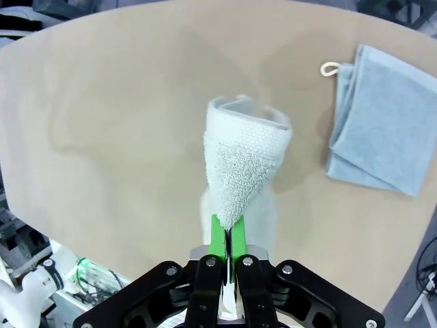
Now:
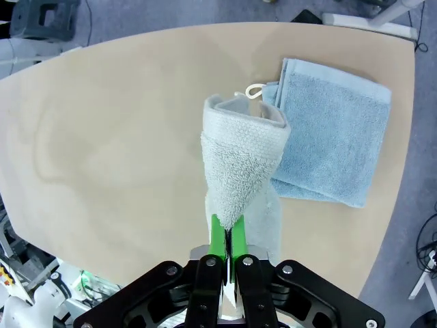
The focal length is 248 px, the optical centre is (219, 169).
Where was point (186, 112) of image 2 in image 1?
[252, 82]
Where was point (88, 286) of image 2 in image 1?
[83, 278]
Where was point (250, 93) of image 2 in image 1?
[326, 70]
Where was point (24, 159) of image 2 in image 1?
[37, 125]
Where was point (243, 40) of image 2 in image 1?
[320, 21]
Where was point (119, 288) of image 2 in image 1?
[118, 281]
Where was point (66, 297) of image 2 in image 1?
[58, 288]
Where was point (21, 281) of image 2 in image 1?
[6, 267]
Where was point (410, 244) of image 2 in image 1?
[411, 264]
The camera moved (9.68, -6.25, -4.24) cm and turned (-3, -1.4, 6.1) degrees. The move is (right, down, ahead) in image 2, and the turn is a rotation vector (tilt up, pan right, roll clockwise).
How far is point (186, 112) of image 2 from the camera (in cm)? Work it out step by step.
Same point in image 1: (252, 82)
Lens distortion: too large to triangulate
Estimated depth ≈ 38.7 cm
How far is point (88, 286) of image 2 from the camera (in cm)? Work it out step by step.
Same point in image 1: (83, 278)
Lens distortion: too large to triangulate
Estimated depth ≈ 85.7 cm
